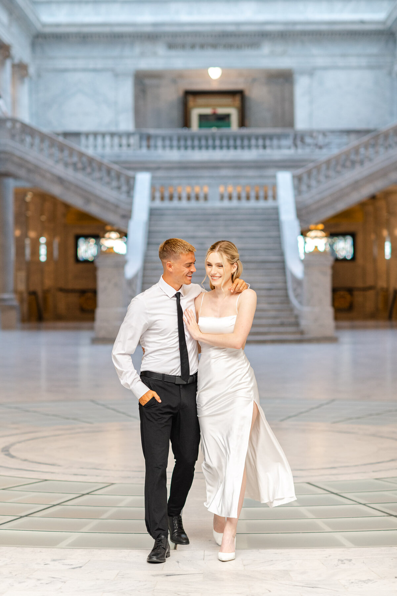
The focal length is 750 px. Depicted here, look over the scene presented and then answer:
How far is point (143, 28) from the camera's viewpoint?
27.3 metres

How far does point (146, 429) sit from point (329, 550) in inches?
39.9

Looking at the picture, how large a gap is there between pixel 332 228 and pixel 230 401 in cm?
2670

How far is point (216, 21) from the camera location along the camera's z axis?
88.9 feet

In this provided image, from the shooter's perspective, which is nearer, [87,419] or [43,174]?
[87,419]

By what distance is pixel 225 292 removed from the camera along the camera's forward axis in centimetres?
362

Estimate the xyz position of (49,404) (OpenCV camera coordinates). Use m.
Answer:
(-1.56, 1.11, 7.88)

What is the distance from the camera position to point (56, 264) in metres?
29.3

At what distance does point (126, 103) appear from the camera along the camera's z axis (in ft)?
92.5

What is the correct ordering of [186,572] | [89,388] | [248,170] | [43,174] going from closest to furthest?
1. [186,572]
2. [89,388]
3. [43,174]
4. [248,170]

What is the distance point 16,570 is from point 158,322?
49.1 inches

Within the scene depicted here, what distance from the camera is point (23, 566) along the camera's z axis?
10.7 ft

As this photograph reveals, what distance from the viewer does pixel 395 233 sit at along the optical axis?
26781 mm

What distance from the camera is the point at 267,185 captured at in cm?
2155

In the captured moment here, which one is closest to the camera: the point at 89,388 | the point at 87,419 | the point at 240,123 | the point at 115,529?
the point at 115,529

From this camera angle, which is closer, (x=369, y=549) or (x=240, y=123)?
(x=369, y=549)

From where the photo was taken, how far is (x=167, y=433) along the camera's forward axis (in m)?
3.53

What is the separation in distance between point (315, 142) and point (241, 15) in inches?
258

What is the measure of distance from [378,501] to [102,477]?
1753mm

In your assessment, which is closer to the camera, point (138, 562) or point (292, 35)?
point (138, 562)

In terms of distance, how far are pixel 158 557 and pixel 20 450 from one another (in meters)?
2.68

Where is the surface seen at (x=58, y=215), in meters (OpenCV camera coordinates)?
(-5.47, -3.20, 29.34)

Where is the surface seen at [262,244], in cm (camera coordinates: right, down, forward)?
(163, -136, 1912)
